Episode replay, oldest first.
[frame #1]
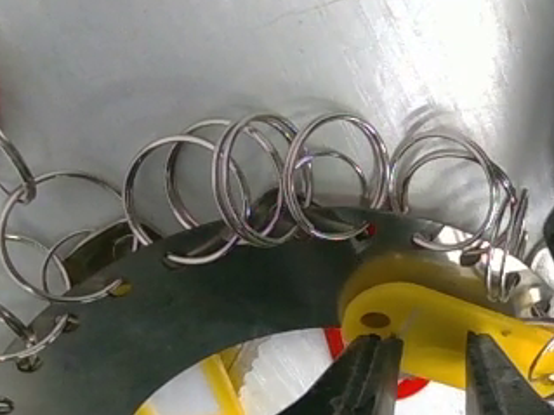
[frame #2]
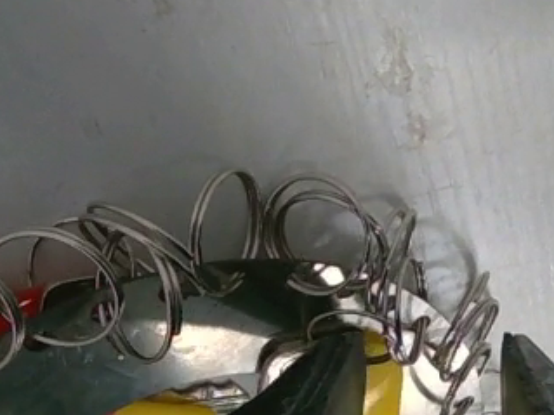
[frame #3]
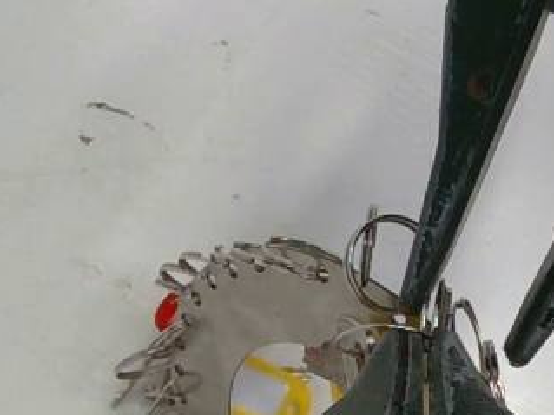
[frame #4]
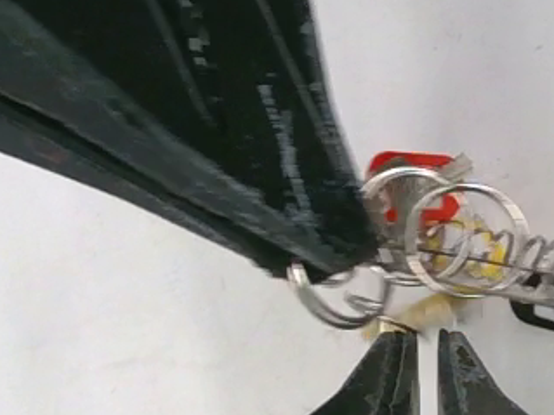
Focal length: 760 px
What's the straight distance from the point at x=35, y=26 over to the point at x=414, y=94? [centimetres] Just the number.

25.0

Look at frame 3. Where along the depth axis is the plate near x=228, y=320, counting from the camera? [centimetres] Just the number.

25.4

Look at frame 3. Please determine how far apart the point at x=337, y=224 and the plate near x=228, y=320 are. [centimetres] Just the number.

7.9

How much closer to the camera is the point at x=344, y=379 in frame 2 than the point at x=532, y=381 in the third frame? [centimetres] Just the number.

17.9

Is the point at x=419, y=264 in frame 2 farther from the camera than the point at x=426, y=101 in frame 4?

No

